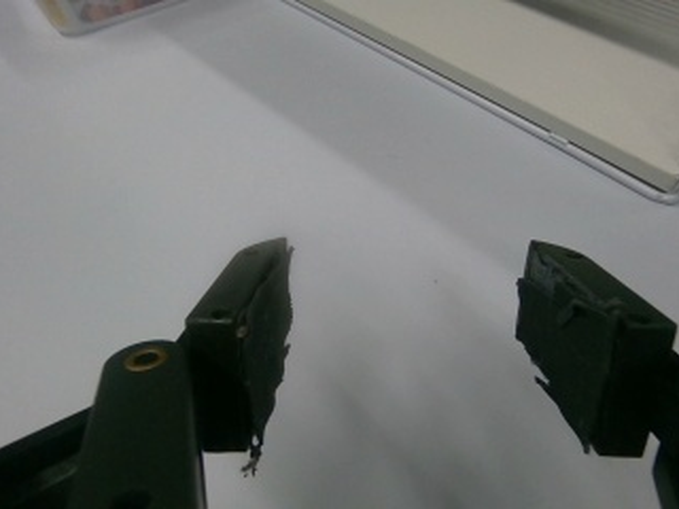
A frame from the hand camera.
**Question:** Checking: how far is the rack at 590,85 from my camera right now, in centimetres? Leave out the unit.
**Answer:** 23.2

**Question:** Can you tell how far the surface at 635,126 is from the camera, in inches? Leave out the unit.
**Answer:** 8.4

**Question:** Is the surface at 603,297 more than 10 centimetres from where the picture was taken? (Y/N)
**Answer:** N

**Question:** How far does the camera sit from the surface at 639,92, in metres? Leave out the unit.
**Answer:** 0.227

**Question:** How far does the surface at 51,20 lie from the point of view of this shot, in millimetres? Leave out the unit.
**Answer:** 317

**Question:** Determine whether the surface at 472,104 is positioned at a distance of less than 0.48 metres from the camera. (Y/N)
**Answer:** Y

